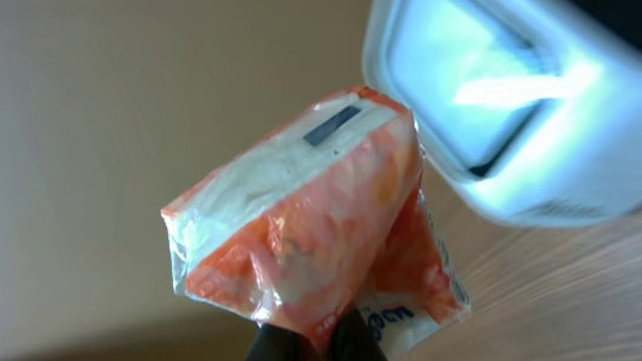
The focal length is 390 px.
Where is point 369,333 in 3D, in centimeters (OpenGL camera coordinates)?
(0.9, -2.9, -7.4)

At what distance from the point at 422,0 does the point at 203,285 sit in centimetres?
13.5

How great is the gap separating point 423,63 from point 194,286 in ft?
0.437

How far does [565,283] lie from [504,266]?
2.03 inches

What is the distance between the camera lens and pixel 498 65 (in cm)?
13.4

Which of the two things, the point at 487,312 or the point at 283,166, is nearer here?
the point at 283,166

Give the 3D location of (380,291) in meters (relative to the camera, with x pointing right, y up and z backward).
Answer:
(0.015, -0.027, -0.096)

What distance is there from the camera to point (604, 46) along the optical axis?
11.1cm

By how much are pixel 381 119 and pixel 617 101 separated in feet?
0.237

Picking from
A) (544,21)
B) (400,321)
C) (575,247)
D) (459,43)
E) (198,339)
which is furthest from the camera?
(198,339)

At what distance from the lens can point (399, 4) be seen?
16.6 cm

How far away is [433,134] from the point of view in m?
0.181

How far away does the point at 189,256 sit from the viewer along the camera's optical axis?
82mm

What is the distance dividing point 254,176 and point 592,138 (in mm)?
102

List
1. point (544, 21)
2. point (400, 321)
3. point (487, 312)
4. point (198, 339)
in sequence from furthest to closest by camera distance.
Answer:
point (198, 339) → point (487, 312) → point (544, 21) → point (400, 321)

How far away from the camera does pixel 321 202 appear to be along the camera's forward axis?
79 mm

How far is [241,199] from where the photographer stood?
0.085 m

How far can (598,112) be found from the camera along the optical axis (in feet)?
0.355

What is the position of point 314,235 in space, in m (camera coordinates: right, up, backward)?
(-0.001, -0.011, -0.078)

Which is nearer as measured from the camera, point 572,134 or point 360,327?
point 360,327

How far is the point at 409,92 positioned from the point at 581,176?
80 millimetres

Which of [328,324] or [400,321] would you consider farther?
[400,321]

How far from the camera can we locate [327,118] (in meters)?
0.094
